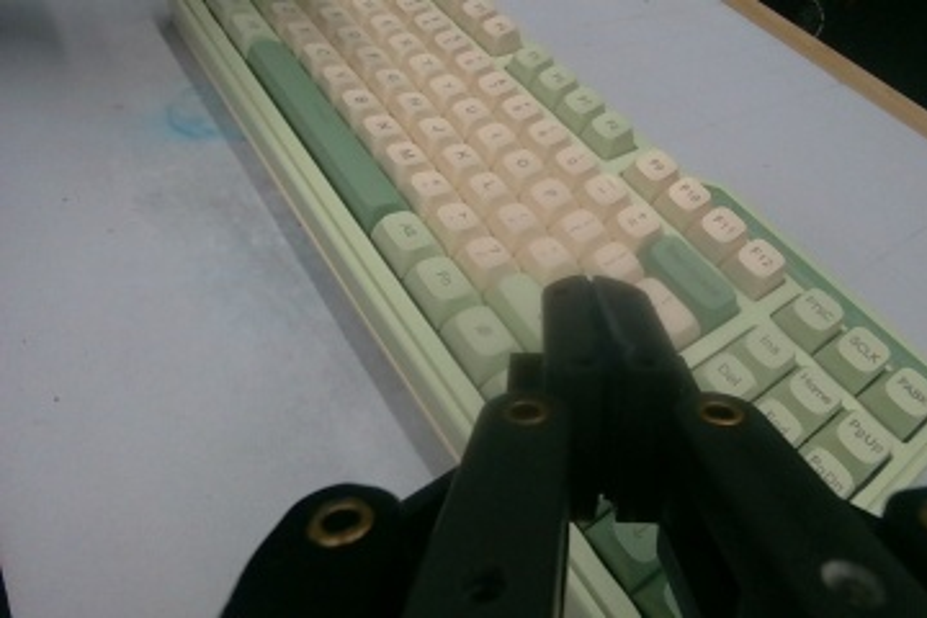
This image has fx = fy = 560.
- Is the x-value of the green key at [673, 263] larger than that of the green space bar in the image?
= yes
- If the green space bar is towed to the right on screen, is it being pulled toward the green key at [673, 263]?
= yes
